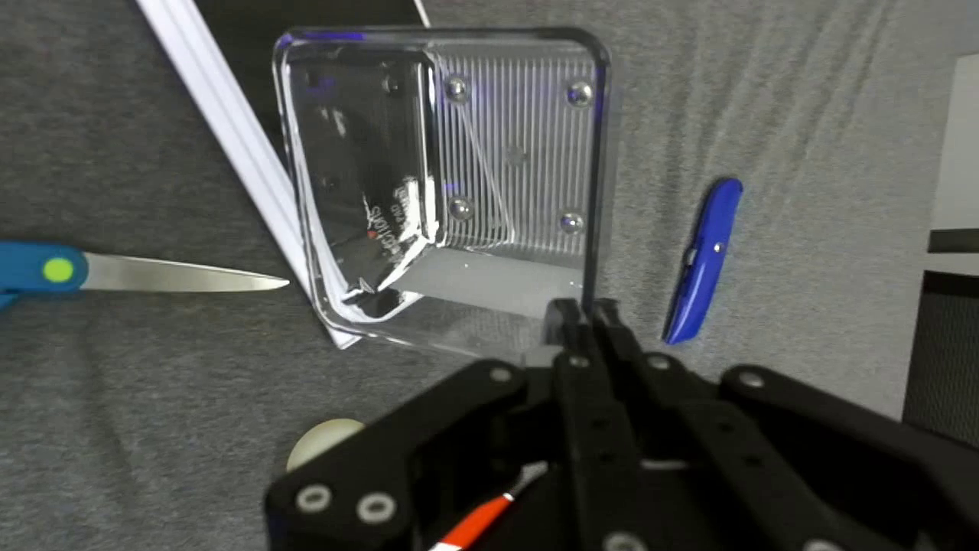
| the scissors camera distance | 27 centimetres. |
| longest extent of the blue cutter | 14 centimetres. |
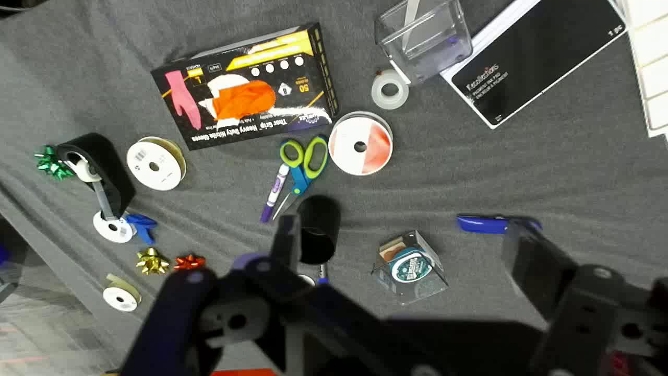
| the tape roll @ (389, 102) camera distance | 57 centimetres. |
